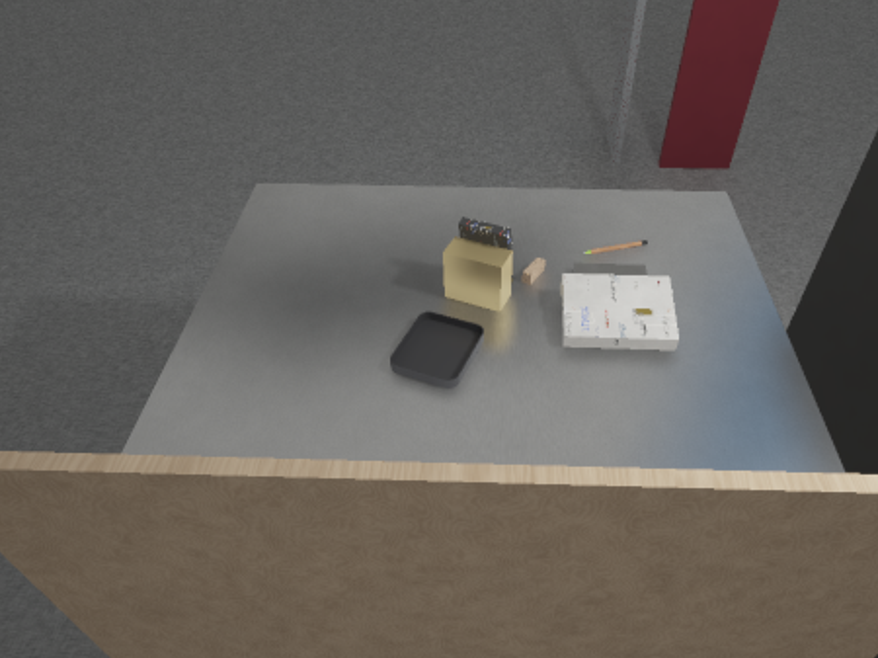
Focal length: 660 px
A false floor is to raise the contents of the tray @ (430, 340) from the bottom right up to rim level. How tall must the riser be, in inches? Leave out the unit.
0.6
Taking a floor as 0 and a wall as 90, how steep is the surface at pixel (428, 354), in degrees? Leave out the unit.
0
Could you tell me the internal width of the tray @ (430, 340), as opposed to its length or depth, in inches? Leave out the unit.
4.3
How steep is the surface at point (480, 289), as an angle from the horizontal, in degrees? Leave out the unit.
90
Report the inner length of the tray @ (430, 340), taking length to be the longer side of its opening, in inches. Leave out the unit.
5.1
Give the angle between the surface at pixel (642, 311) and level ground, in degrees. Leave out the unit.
9
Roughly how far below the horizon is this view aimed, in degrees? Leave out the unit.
42
